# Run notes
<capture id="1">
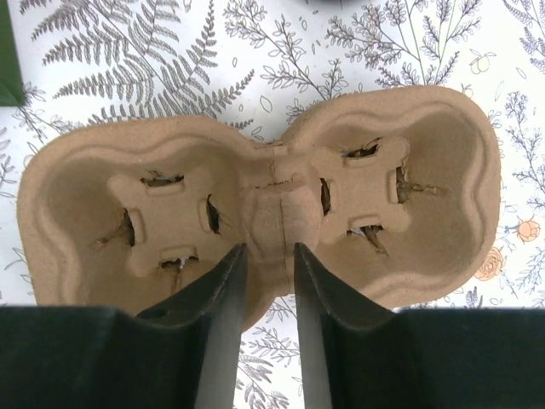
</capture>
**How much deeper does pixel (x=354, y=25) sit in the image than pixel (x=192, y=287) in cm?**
Approx. 10.5 centimetres

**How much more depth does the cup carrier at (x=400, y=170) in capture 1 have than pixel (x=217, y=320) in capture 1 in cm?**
Approx. 10.7 centimetres

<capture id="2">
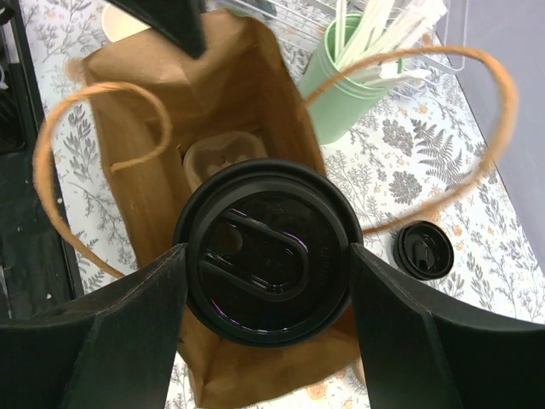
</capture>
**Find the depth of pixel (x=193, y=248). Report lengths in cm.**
Approx. 13.9 centimetres

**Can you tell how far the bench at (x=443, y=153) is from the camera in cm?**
Approx. 59.2 centimetres

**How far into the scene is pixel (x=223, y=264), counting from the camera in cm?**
Approx. 14.3 centimetres

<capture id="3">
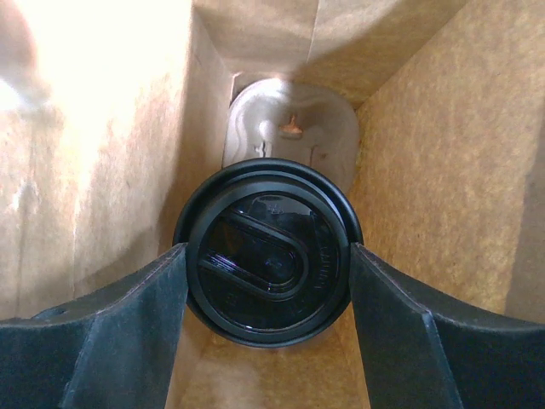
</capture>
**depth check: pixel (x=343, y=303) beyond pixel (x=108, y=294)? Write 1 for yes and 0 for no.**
1

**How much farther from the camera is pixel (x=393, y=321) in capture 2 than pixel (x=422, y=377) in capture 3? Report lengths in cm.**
2.3 centimetres

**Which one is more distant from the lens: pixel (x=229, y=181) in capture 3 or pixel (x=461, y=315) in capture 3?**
Pixel (x=229, y=181) in capture 3

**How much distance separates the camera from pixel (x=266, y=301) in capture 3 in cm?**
Approx. 14.4 centimetres

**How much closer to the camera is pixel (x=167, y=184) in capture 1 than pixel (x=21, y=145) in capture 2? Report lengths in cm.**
26.0 centimetres

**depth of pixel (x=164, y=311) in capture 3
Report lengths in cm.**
Approx. 10.4 centimetres

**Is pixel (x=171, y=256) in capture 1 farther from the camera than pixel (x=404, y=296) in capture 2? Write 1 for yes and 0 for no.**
1

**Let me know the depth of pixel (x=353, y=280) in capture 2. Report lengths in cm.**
Approx. 13.7 centimetres

